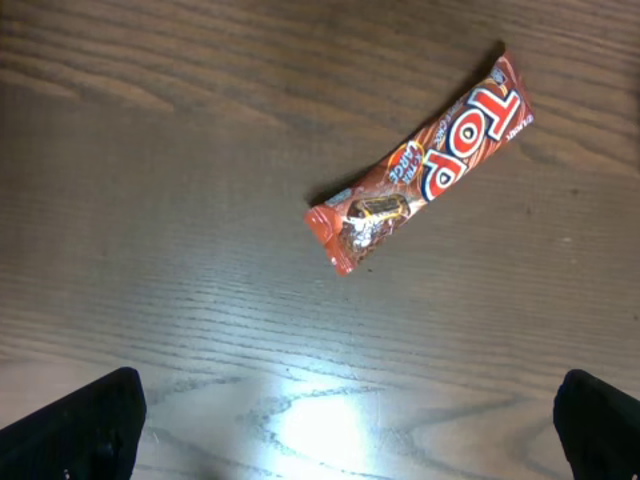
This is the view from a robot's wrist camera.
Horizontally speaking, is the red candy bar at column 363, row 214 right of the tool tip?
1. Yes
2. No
1.
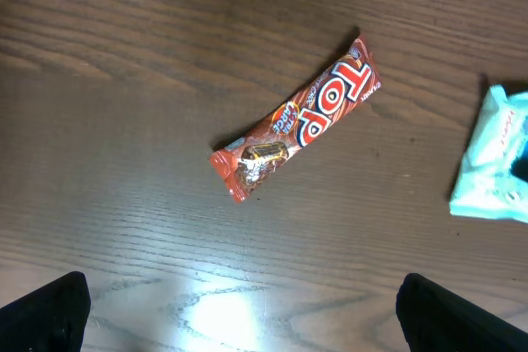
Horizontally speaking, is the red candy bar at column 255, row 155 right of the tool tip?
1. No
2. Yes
2.
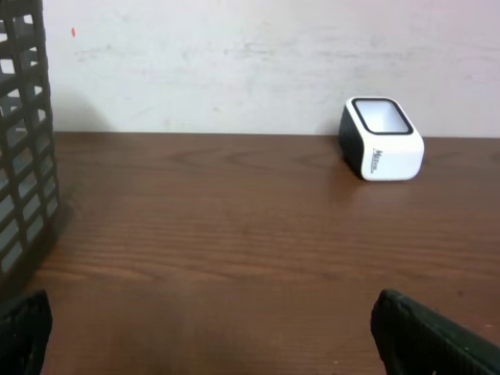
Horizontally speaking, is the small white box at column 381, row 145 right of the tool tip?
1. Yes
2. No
1.
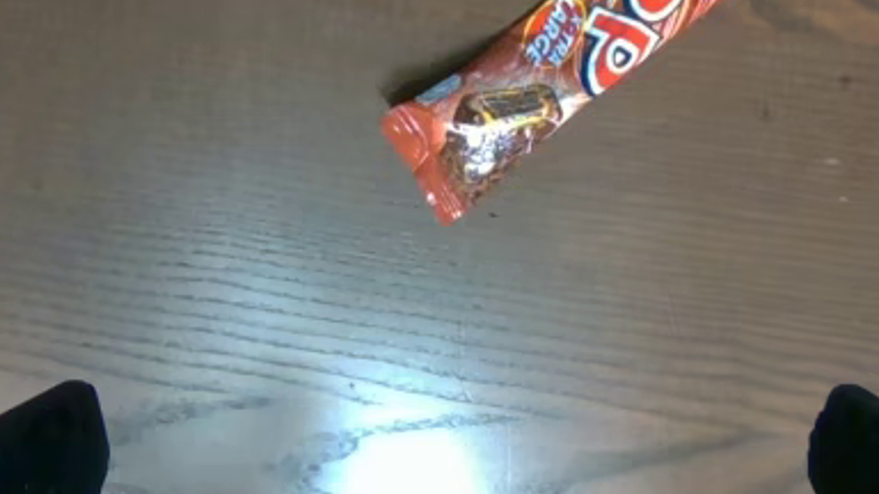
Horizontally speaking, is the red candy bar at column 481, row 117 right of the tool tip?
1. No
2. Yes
2.
